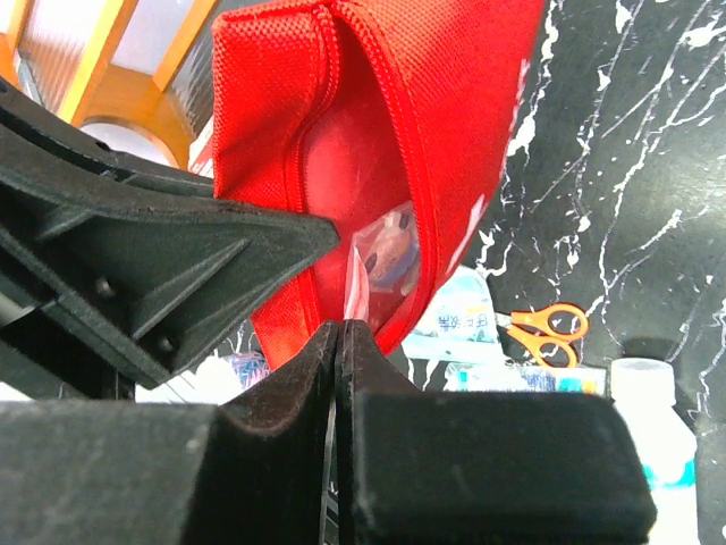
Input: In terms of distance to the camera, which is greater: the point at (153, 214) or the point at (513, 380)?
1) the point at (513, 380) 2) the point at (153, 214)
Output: 1) the point at (513, 380)
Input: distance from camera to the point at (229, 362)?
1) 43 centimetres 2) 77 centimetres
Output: 1) 43 centimetres
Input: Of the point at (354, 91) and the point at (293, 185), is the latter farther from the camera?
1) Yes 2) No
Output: 1) Yes
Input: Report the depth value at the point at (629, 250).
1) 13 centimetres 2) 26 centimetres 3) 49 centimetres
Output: 2) 26 centimetres
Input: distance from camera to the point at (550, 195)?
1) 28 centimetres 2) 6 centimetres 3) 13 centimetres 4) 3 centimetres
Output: 1) 28 centimetres
